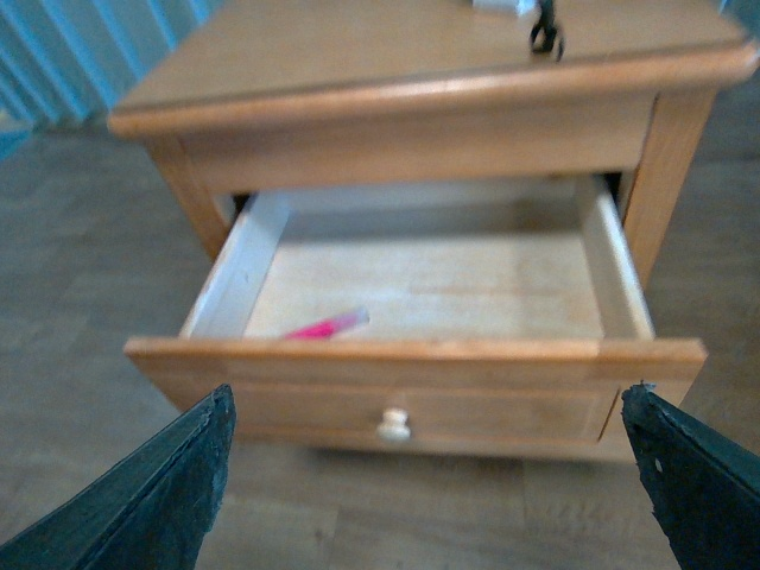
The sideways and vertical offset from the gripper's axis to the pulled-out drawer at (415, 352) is 1.2 cm right and 10.7 cm down.
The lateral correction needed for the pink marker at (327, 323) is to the left.
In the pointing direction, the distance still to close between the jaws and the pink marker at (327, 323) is 30.0 cm.
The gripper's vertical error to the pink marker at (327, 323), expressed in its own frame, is 18.4 cm down.
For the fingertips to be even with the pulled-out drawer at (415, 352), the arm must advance 15.5 cm.
